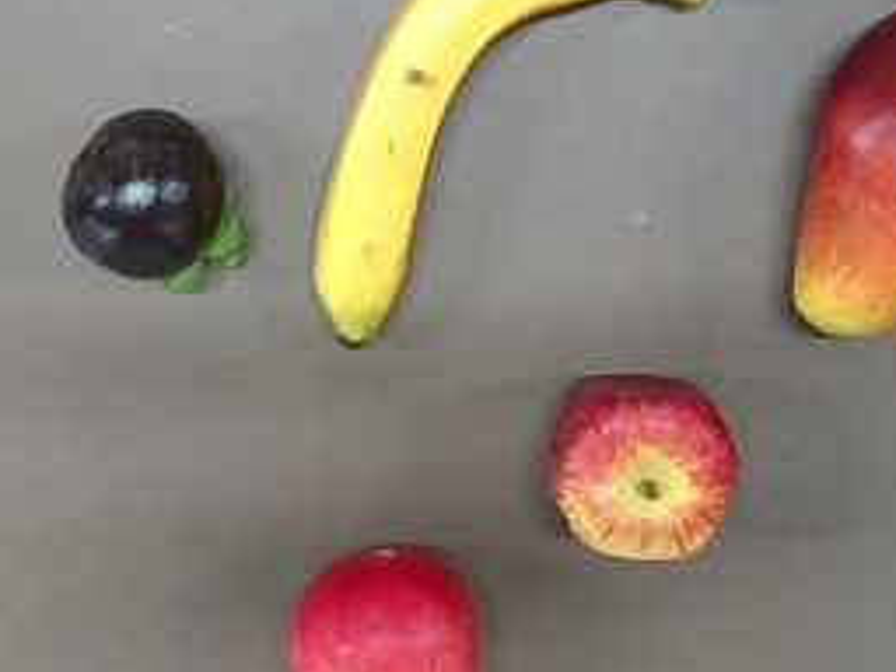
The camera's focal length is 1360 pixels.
If the screen darkens row by row starting at the top, which of the dark purple fruit @ (148, 208) or the apple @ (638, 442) goes dark first?
the dark purple fruit

Spin the picture a full turn in its own plane. Which side of the apple is the pomegranate on then, right or left?
left

Which sideways nudge to the apple is the risky one with the pomegranate nearby, left or right from the camera's view?
left

Is the dark purple fruit @ (148, 208) closest to the left or right edge of the photo?
left

If you crop this photo from the top edge downward, is the apple the last of the two to be cut away, compared with the pomegranate?
no

If a crop mistakenly cut the dark purple fruit @ (148, 208) out of the photo, which half was kept, right or left?
right

